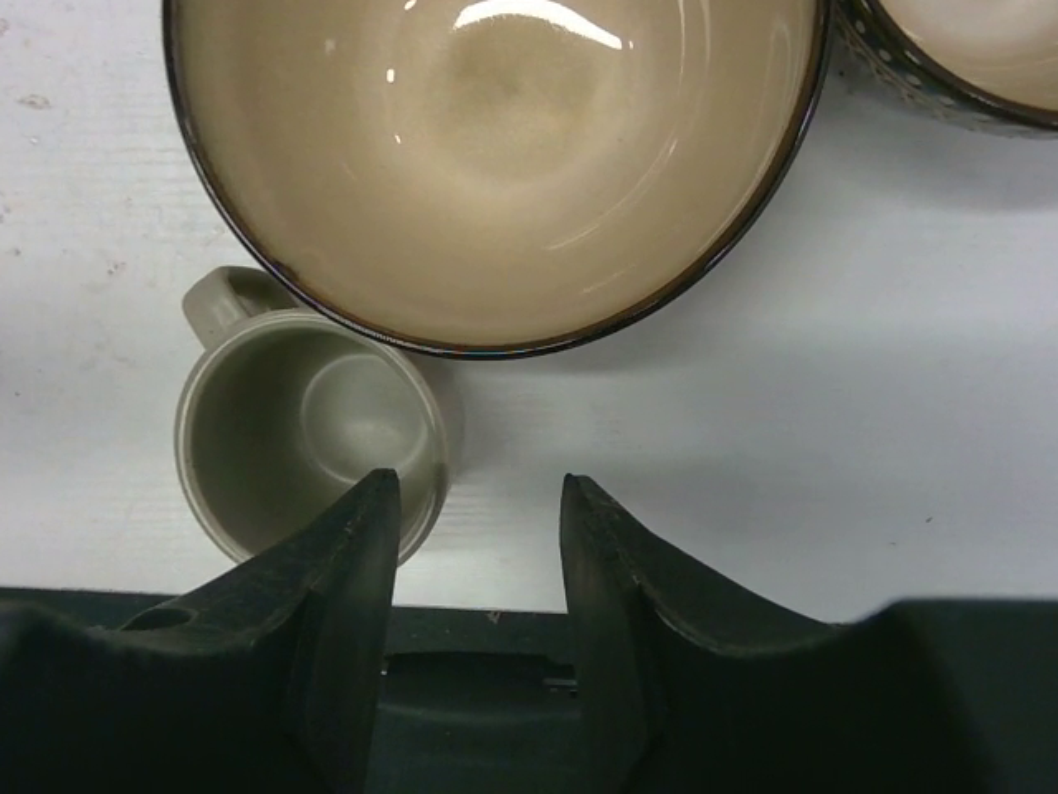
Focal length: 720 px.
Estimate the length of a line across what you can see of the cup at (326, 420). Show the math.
Real size ≈ 6.4 cm
Endpoints: (178, 410), (450, 429)
Size in pixels = √((450 - 178)² + (429 - 410)²) = 273 px
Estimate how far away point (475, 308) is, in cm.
15.6
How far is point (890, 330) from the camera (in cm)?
19.7
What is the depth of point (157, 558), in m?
0.234
